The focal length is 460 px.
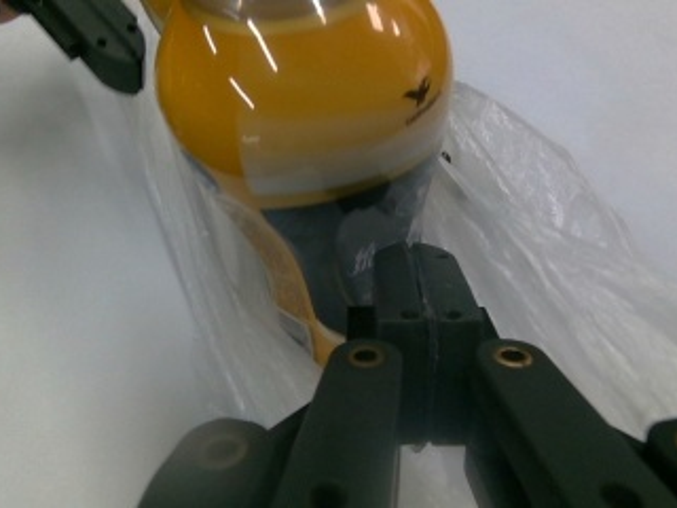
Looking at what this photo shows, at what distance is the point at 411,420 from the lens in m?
0.078

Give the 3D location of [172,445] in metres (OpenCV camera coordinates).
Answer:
(-0.063, 0.073, 0.180)

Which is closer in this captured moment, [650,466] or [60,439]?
[650,466]

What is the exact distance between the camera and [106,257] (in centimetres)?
23.3

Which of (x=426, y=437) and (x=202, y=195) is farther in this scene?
(x=202, y=195)

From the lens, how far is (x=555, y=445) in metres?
0.051

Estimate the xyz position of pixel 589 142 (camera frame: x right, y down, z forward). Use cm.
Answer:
(13.2, -5.8, 23.2)

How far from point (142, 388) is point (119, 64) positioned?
0.126m

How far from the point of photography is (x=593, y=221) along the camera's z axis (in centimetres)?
20.7

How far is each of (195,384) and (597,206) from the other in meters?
0.198

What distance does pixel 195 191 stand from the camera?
9.75 inches

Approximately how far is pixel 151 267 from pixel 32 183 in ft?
0.334

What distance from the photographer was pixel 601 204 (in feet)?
0.692

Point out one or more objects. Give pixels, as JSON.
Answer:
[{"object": "bottle", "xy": [303, 96]}, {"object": "film", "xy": [578, 263]}]

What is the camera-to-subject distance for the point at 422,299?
0.086 metres

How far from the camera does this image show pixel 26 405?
19.4 cm

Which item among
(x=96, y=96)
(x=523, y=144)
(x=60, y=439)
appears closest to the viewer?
(x=60, y=439)

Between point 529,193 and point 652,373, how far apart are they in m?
0.095
